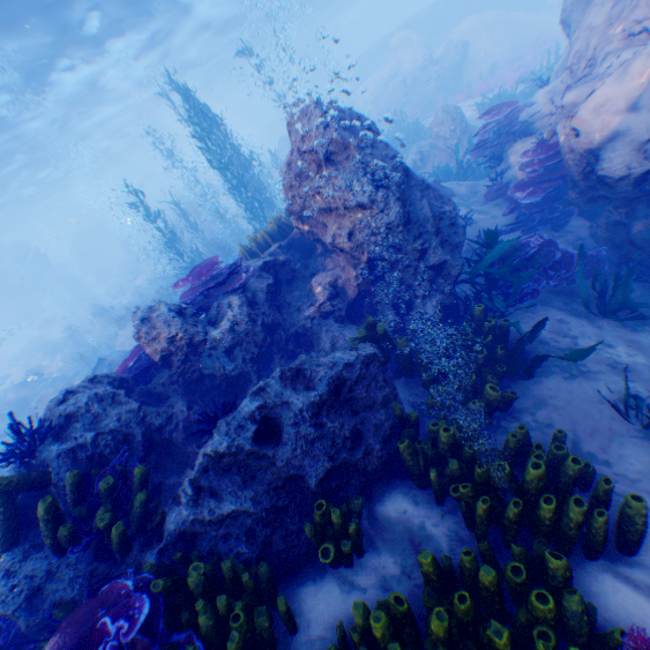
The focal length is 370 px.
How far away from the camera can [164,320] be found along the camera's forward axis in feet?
18.3

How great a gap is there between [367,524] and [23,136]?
102 feet

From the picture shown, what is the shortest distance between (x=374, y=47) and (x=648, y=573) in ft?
155

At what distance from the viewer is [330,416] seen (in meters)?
4.10

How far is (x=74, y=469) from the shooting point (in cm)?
368

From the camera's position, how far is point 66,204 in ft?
179

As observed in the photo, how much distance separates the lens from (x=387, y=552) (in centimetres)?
376

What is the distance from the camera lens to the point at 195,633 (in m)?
3.11

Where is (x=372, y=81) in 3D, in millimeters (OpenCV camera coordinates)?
(4444, -23265, 34893)

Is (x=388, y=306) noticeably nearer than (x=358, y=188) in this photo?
No

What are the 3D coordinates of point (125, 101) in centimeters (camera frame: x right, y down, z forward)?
(-1600, -1789, 2849)

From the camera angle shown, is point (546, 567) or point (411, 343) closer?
point (546, 567)

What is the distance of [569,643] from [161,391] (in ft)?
17.4

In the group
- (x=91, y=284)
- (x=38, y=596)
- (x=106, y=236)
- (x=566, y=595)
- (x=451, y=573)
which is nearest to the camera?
(x=566, y=595)

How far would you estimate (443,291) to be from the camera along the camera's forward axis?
649cm

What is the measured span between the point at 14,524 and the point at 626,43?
1312cm

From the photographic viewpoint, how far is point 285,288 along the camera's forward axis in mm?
7385

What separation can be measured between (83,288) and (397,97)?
3409 cm

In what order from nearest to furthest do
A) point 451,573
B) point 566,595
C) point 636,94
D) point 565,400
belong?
point 566,595
point 451,573
point 565,400
point 636,94

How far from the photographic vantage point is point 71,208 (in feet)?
198

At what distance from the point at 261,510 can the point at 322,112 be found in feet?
18.7

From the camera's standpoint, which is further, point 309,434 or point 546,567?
point 309,434

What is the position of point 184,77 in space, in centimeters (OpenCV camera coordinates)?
(-1280, -2237, 3244)
